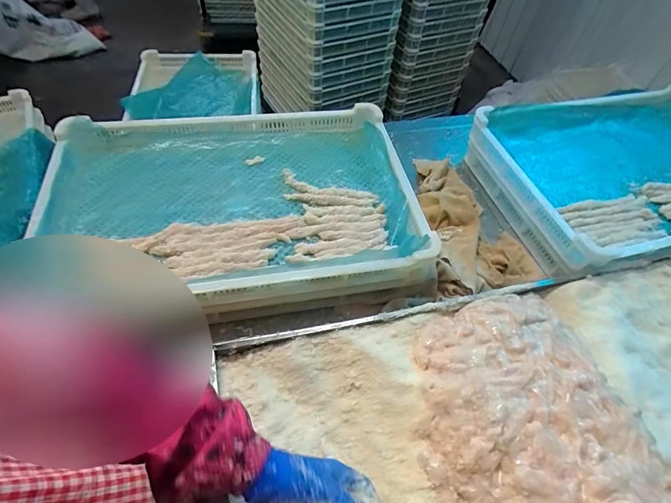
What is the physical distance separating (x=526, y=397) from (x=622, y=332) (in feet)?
0.755

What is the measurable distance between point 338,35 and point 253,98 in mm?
409

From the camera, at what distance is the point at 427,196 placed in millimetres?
750

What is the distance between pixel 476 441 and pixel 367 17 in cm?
142.9

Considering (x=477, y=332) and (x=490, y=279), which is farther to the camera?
(x=490, y=279)

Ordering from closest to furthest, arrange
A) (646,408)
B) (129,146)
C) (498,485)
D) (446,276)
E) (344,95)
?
(498,485) < (646,408) < (446,276) < (129,146) < (344,95)

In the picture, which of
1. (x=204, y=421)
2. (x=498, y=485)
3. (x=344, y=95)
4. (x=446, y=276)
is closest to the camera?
(x=204, y=421)

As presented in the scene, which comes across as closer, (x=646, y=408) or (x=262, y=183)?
(x=646, y=408)

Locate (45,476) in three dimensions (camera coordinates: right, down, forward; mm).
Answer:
(-167, 129, 221)

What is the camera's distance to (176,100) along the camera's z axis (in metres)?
1.320

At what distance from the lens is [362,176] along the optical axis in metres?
0.739

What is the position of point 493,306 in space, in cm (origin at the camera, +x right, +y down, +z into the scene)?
(22.5, 7.8, 54.8)

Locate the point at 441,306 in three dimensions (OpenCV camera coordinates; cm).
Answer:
(15.4, 8.0, 55.9)

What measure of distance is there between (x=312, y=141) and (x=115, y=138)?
1.233 feet

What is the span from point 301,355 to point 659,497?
415 mm

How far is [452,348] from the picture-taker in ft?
1.671

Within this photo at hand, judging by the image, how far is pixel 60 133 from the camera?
69.0 centimetres

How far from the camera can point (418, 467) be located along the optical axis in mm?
444

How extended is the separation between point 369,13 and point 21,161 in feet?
3.903

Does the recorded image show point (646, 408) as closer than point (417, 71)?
Yes

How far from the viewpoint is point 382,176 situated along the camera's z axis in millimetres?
720

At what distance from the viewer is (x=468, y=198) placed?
2.465 feet

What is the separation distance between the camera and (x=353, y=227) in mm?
634
